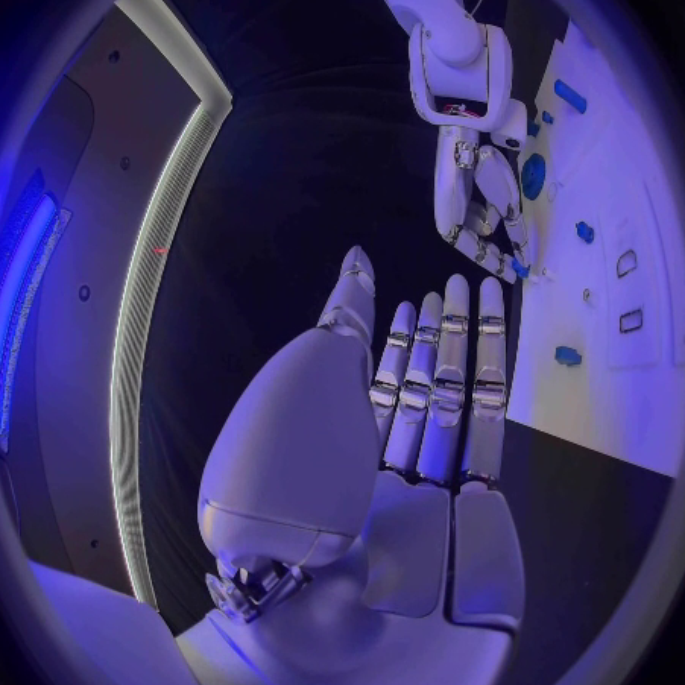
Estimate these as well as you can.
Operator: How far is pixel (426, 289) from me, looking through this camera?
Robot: The camera is 49.8 cm from pixel (426, 289).
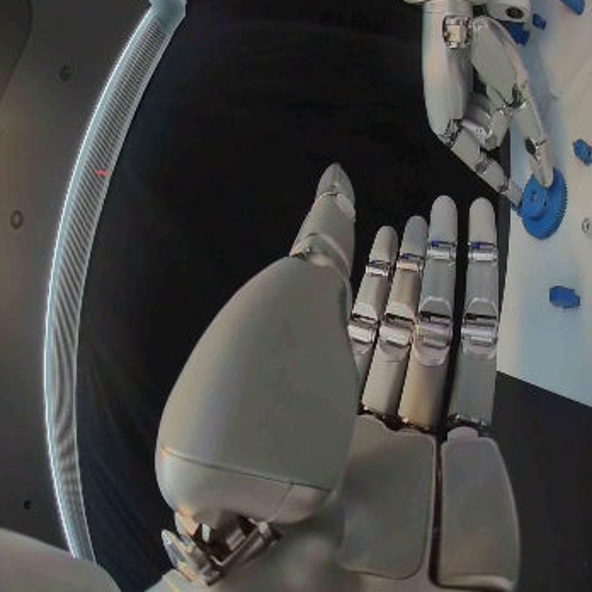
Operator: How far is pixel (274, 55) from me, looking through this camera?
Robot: The camera is 69.2 cm from pixel (274, 55).
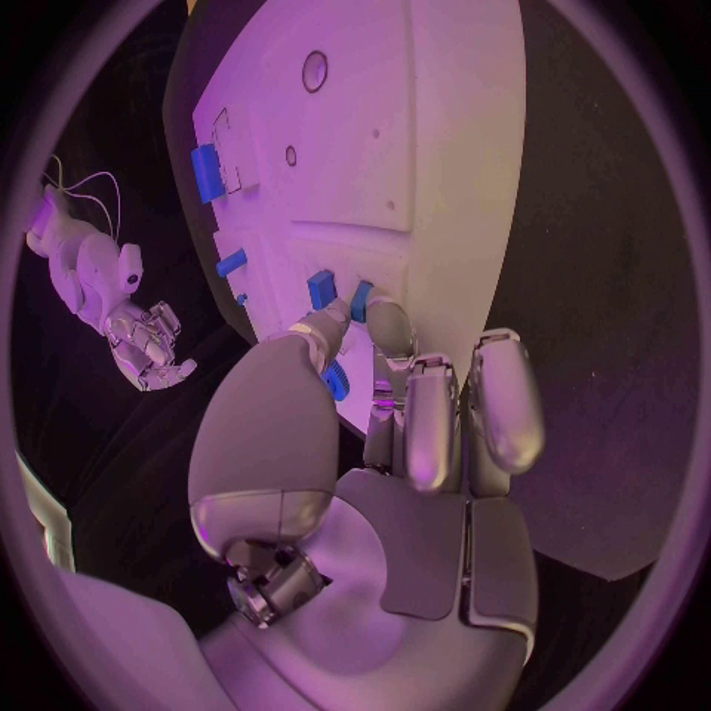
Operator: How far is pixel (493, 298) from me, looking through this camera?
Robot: The camera is 9.9 cm from pixel (493, 298).
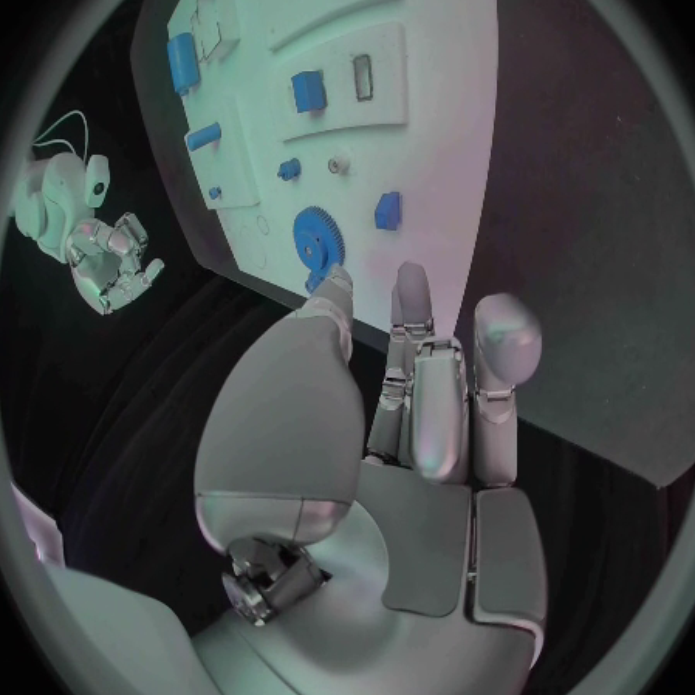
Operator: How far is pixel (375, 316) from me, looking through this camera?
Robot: The camera is 23.3 cm from pixel (375, 316).
